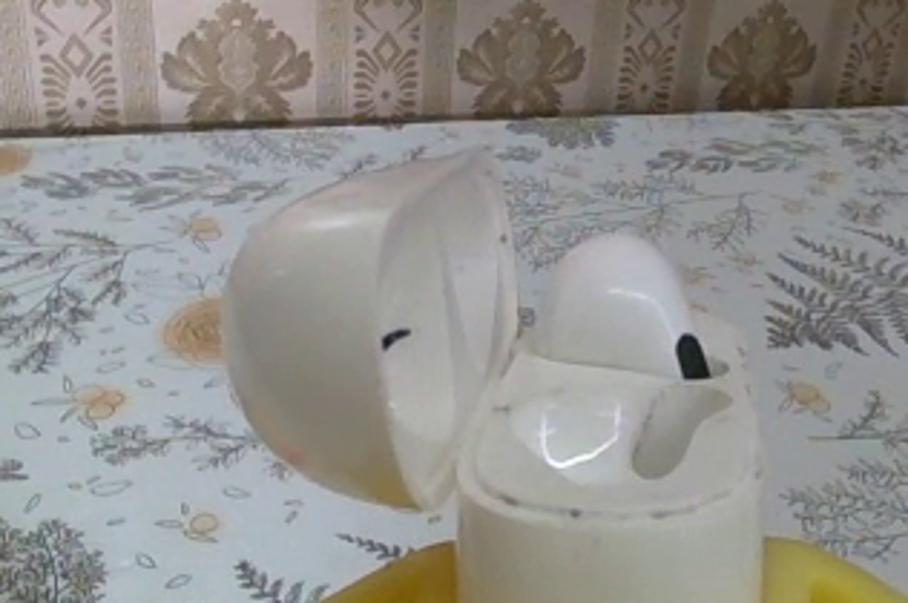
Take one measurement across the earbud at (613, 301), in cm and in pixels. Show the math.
Actual span ~ 1.2 cm
Opposite edges: (548, 291), (690, 313)
Span in pixels = sqrt((690 - 548)**2 + (313 - 291)**2) = 144 px
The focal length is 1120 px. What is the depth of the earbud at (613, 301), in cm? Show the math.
Depth = focal length * actual span / span in pixels = 1120 * 1.2 / 144 = 9.3 cm
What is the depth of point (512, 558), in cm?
6.6
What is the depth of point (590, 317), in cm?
8.7
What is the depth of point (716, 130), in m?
0.604
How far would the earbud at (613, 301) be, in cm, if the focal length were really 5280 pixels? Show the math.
Depth = focal length * actual span / span in pixels = 5280 * 1.2 / 144 = 44.0 cm
